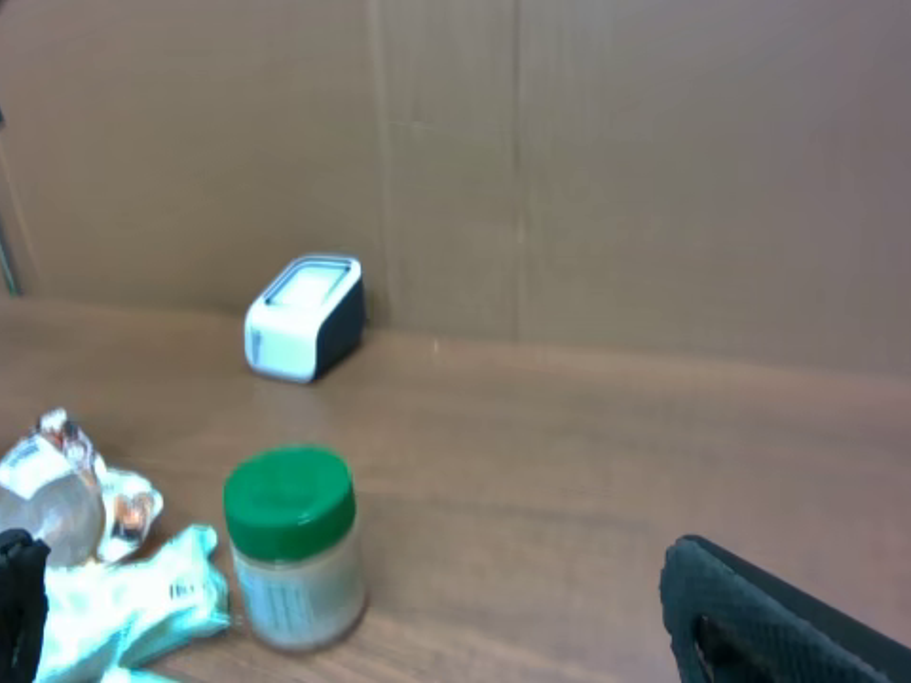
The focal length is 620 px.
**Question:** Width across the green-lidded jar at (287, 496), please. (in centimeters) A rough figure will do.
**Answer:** approx. 6 centimeters

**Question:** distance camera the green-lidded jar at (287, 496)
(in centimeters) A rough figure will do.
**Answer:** approx. 30 centimeters

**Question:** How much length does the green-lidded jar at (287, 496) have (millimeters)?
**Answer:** approx. 101 millimeters

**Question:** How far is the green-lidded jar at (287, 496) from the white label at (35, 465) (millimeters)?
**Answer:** approx. 213 millimeters

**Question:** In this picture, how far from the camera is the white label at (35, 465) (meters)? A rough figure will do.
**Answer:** approx. 0.41 meters

